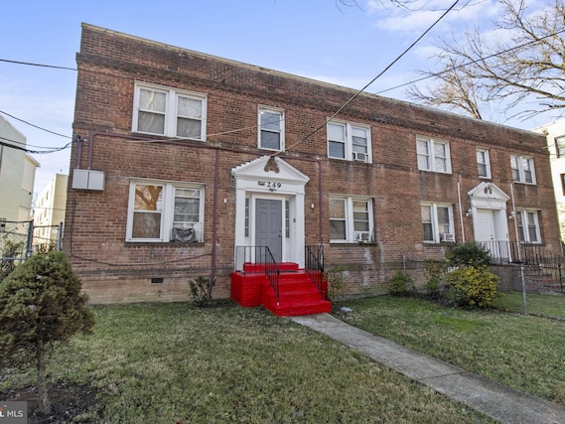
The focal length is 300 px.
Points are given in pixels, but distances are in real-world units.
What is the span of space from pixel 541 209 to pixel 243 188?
1373 cm

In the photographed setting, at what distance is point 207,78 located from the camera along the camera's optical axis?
8548mm

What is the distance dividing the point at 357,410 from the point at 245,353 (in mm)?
1827

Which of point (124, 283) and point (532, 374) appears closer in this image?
point (532, 374)

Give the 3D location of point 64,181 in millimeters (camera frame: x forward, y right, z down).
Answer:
(27366, -19973, -2818)

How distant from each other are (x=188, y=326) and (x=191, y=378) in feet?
7.36

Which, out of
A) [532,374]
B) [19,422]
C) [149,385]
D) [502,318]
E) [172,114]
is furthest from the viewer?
[172,114]

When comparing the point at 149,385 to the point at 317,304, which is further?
the point at 317,304

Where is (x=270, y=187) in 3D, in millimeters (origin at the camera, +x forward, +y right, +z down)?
(8783, -350, -719)

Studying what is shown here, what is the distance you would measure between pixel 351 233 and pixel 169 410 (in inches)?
313

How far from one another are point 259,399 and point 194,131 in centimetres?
718

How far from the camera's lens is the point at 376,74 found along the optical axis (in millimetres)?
5680

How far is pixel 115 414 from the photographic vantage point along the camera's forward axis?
8.45ft

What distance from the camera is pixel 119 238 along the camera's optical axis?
23.8ft

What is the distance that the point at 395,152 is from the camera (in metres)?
11.0

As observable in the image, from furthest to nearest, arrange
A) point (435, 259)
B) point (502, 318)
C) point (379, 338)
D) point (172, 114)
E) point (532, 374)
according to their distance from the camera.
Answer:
point (435, 259), point (172, 114), point (502, 318), point (379, 338), point (532, 374)

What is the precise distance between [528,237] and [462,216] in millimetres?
4243

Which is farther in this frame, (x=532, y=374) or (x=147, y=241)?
(x=147, y=241)

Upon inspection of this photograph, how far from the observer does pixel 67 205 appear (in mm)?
6966

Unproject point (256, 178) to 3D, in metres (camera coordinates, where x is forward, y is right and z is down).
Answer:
(8.67, -0.74, -0.97)

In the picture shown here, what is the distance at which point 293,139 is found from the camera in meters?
9.45

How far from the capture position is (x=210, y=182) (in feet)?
27.0

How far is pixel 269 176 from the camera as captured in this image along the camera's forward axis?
8775 millimetres
